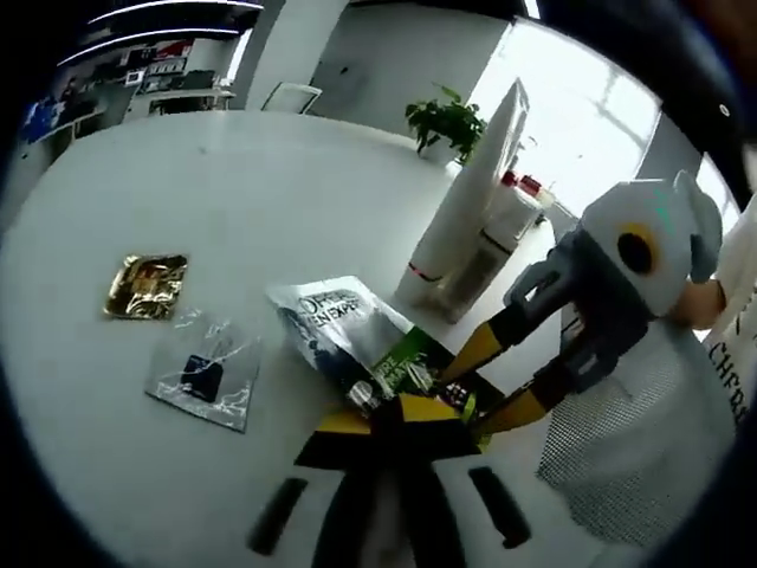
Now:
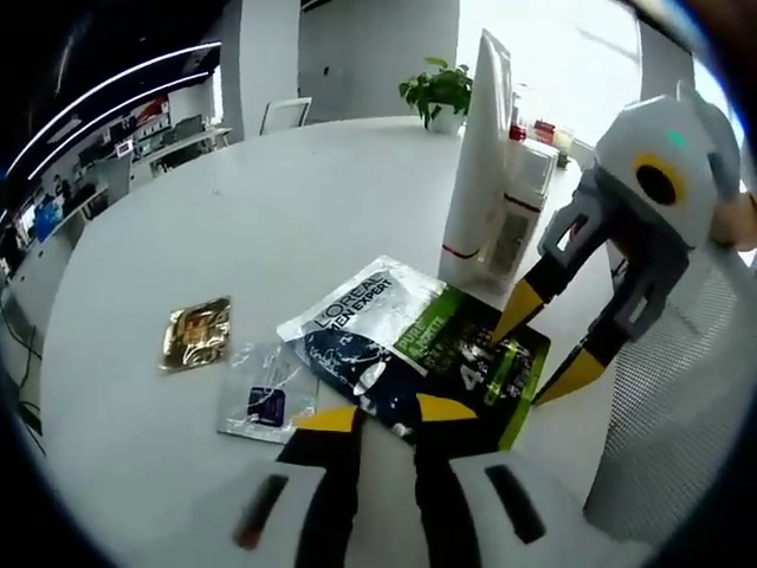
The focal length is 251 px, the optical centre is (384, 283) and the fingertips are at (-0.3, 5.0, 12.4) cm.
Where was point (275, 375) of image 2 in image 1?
[216, 348]
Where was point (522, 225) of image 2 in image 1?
[490, 262]
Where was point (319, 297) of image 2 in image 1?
[280, 284]
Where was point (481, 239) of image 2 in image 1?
[448, 267]
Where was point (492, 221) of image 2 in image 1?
[463, 253]
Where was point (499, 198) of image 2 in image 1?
[476, 233]
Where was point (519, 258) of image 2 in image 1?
[480, 292]
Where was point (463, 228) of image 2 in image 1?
[434, 253]
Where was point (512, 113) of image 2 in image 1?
[512, 160]
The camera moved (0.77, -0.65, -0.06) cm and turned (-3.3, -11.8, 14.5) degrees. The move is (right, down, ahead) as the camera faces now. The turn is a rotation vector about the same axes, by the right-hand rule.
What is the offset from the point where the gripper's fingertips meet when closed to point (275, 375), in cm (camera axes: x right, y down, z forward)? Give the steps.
Same point in image 1: (216, 348)
Lens distortion: too large to triangulate
Estimated depth ~ 13.4 cm
Right of the camera ~ -6.6 cm
Down from the camera ~ 5.6 cm
Offset = (right, down, depth) - fingertips = (-6.6, 5.6, 13.4) - (-0.3, 5.0, 12.4) = (-6.3, 0.6, 1.0) cm
Would the fingertips close on that exact spot? no
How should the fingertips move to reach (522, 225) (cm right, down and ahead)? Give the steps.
Same point in image 1: (490, 262)
Lens distortion: too large to triangulate
Estimated depth ~ 14.8 cm
Right of the camera ~ 9.4 cm
Down from the camera ~ -3.9 cm
Offset = (right, down, depth) - fingertips = (9.4, -3.9, 14.8) - (-0.3, 5.0, 12.4) = (9.7, -8.9, 2.4) cm
Would the fingertips close on that exact spot? no
